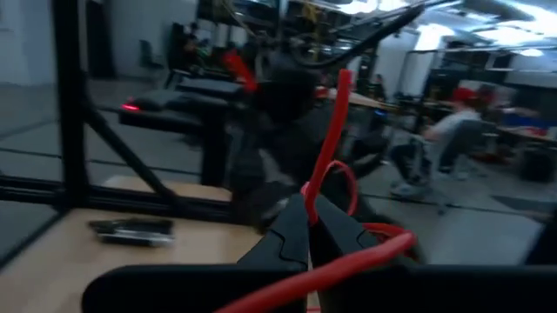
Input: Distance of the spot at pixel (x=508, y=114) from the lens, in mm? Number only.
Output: 4443
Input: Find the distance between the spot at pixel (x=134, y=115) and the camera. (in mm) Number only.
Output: 974
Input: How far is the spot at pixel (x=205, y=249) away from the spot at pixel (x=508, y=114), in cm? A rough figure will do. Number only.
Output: 548
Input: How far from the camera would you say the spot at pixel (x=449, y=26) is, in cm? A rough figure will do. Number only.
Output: 431
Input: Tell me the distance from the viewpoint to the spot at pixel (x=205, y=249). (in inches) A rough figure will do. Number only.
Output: 22
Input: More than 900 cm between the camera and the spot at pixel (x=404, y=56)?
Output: no
